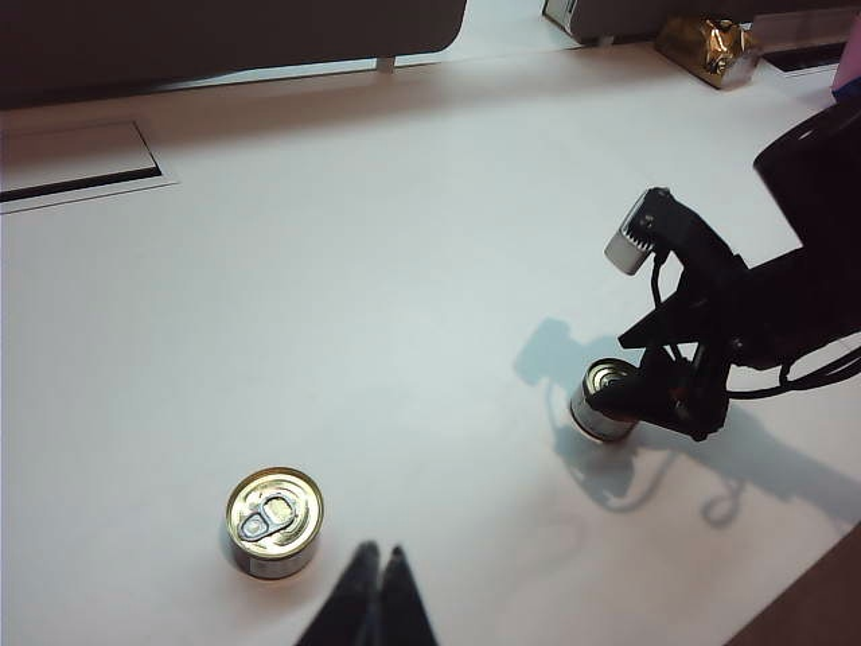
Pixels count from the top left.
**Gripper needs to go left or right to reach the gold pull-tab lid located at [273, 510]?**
left

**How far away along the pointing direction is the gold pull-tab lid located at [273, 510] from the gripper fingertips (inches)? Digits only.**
6.7

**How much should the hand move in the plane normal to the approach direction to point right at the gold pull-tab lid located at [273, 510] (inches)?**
left by 3.2, then down by 6.4

